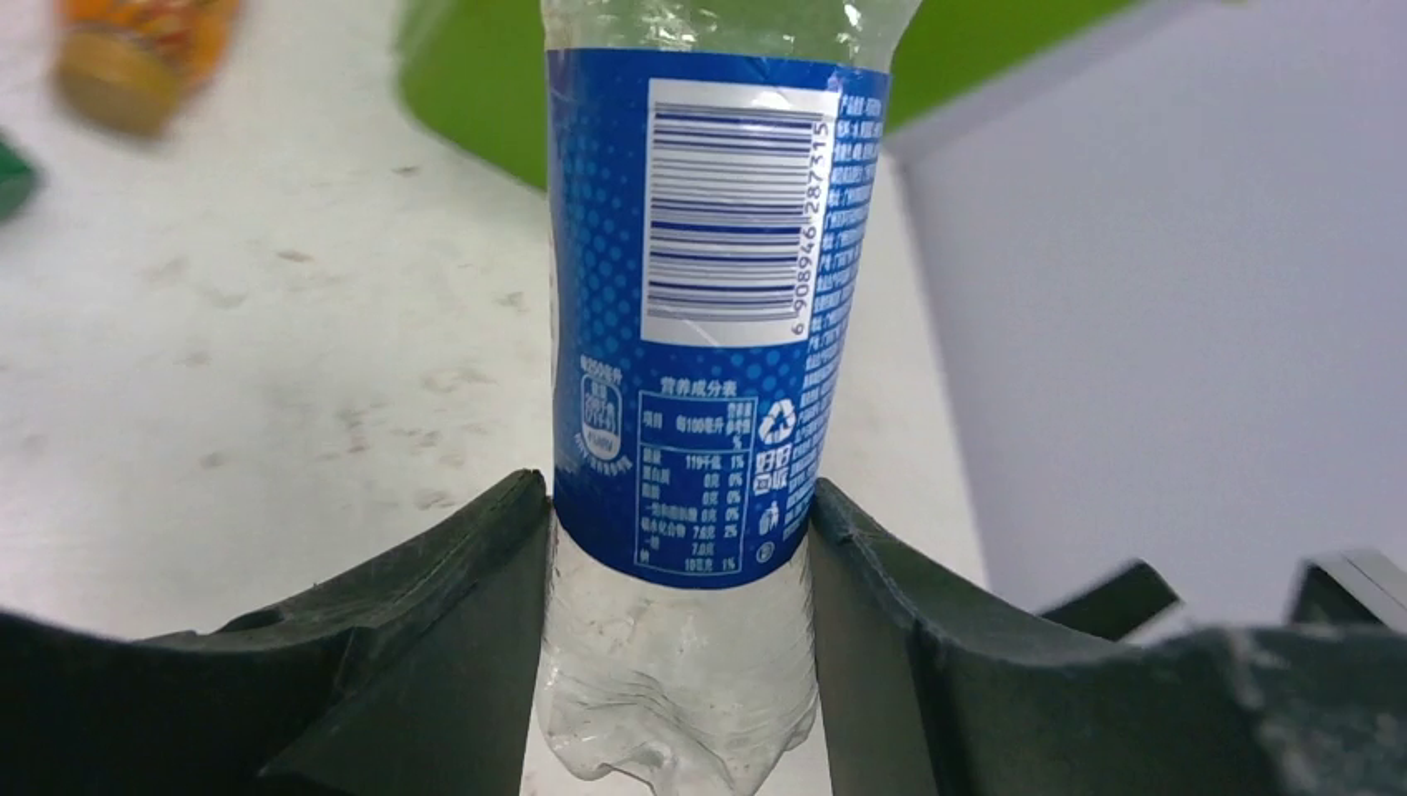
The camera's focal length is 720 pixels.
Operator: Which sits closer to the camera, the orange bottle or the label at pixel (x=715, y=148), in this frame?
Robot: The label
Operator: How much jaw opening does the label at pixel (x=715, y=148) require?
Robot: Approximately 45 millimeters
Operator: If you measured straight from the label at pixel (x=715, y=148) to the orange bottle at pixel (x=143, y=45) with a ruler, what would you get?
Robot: Approximately 325 millimeters
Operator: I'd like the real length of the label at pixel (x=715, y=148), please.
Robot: Approximately 79 millimeters
